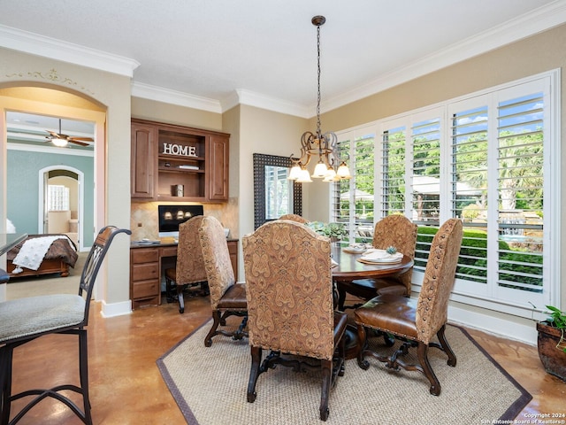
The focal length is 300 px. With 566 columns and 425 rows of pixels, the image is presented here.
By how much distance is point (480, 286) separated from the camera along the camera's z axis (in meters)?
3.05

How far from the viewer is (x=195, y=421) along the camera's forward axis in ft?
5.66

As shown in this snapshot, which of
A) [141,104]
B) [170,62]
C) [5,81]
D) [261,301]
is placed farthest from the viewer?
[141,104]

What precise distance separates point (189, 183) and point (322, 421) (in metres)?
3.85

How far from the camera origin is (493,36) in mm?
2918

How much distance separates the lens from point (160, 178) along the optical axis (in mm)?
4516

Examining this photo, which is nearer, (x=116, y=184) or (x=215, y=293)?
(x=215, y=293)

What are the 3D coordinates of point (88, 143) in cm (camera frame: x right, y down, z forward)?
(-425, -150, 661)

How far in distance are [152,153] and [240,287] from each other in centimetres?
236

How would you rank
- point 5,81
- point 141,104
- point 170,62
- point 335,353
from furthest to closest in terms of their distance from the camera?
point 141,104, point 170,62, point 5,81, point 335,353

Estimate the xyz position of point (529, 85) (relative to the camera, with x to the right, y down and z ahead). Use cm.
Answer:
(223, -115, 273)

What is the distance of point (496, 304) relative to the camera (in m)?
2.94

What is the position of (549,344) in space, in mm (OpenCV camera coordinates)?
(1959, 971, 2217)

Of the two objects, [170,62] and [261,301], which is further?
[170,62]

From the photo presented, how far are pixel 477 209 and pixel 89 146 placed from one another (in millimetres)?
8053

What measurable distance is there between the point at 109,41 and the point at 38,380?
3101mm

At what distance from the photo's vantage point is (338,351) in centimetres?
236

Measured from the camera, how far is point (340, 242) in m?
3.70

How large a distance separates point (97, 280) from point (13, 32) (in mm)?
2848

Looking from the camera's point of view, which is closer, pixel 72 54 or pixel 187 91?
pixel 72 54

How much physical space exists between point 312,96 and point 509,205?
2.98 m

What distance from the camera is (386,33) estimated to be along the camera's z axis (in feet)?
9.70

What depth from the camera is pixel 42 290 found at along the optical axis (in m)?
4.59
